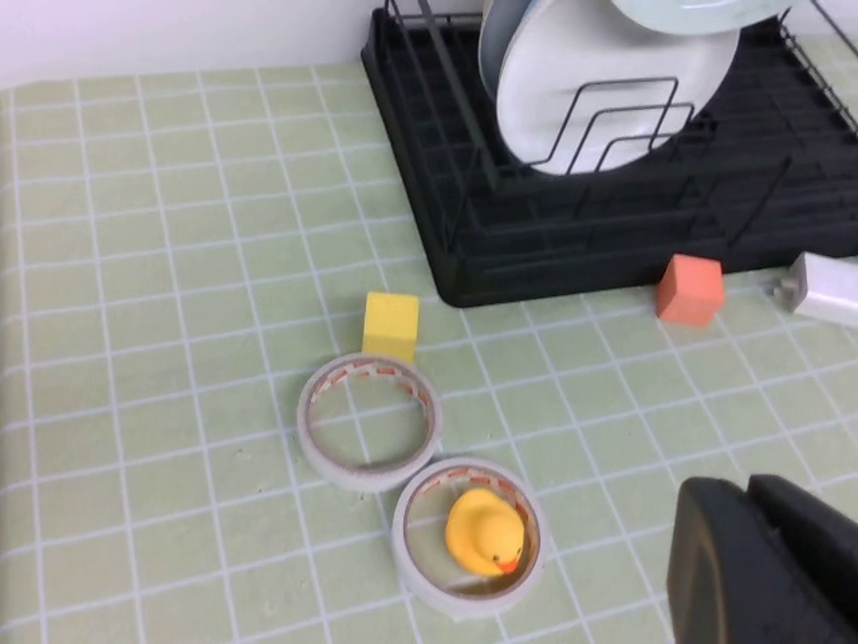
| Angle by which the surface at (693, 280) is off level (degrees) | 1 |
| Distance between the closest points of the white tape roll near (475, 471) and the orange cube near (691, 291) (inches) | 7 |
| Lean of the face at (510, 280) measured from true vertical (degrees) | 6 |
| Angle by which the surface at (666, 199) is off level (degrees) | 1 |
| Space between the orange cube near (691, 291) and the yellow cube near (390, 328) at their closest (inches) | 7 |
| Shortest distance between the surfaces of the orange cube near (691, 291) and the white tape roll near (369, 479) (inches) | 7 |
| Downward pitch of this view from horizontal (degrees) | 53 |
